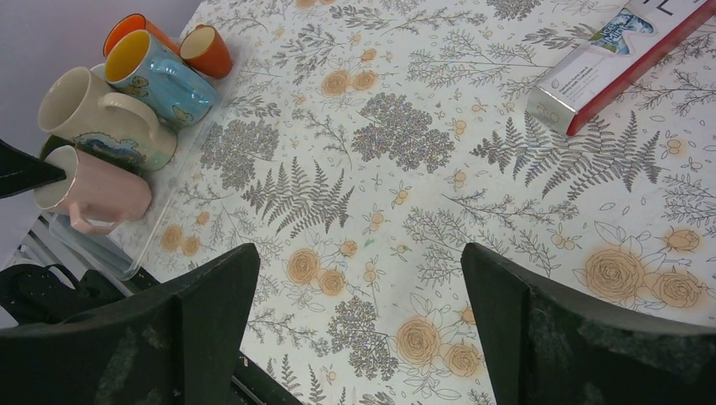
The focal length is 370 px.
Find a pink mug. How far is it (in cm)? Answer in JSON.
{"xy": [103, 194], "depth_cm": 46.4}
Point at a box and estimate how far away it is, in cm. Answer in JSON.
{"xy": [652, 24], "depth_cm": 30.4}
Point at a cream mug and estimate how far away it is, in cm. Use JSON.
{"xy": [93, 116], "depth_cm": 43.5}
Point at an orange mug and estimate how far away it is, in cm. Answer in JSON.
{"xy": [202, 50], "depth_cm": 51.3}
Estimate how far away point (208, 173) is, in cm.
50.8
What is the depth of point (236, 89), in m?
0.543
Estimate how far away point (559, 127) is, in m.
0.334
